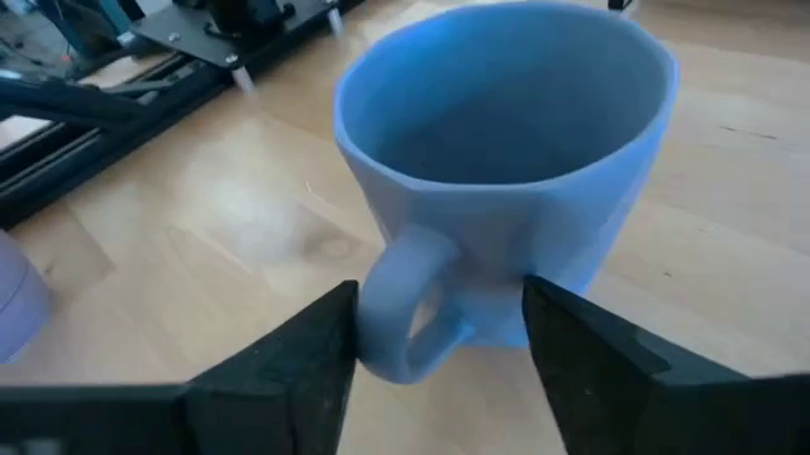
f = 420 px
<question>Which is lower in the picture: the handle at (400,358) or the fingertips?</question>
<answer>the handle at (400,358)</answer>
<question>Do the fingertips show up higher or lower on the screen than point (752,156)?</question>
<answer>lower</answer>
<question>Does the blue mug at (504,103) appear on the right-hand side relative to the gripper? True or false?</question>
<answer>true</answer>
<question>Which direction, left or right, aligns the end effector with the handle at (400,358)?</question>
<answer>left</answer>
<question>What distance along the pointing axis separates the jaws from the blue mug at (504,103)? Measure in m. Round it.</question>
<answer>0.07m</answer>
